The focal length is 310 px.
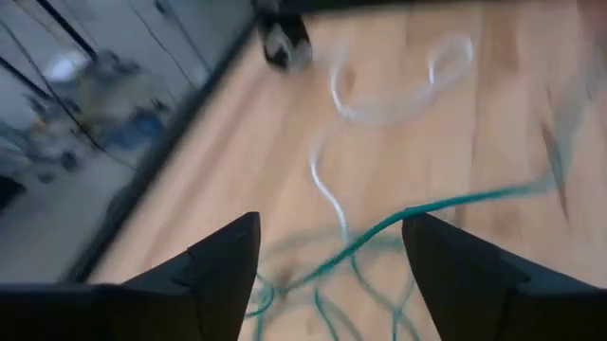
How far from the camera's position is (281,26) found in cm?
40.7

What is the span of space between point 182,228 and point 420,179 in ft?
0.841

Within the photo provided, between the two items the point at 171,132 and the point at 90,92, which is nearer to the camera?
the point at 171,132

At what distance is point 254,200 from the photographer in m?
0.333

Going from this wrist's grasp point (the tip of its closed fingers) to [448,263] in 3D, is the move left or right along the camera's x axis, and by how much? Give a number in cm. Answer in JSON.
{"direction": "right", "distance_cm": 2.7}

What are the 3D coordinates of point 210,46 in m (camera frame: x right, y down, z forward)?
(-0.688, -0.910, 2.196)

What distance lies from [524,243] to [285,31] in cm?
35.5

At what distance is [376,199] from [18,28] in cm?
343.1

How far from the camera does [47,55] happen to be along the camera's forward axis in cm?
259.5

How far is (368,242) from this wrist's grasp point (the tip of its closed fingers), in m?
0.170

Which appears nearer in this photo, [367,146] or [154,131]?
[367,146]

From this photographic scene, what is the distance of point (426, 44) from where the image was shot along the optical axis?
1.308ft

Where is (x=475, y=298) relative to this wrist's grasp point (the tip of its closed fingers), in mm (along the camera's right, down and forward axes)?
(28, 9, -41)

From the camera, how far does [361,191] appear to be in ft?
0.986

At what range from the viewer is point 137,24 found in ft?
9.327

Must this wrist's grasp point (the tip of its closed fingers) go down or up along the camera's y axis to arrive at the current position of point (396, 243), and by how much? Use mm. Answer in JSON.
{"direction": "down", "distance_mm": 41}

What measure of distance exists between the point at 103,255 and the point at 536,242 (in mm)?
425

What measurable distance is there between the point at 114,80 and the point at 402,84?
8.534ft

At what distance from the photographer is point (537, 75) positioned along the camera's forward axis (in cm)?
31.9

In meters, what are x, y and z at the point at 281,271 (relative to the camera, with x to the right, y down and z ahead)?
(-0.022, 0.089, 0.278)

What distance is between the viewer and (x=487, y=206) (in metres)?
0.257

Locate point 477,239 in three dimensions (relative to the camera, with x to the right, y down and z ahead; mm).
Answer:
(45, 17, 81)

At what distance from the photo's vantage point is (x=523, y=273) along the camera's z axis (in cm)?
6.2

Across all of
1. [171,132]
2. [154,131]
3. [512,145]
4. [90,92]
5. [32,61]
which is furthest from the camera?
[32,61]

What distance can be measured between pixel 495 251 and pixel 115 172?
195.9 cm

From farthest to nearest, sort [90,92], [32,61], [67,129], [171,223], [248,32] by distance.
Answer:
[32,61] → [90,92] → [67,129] → [248,32] → [171,223]

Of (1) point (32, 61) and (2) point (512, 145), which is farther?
(1) point (32, 61)
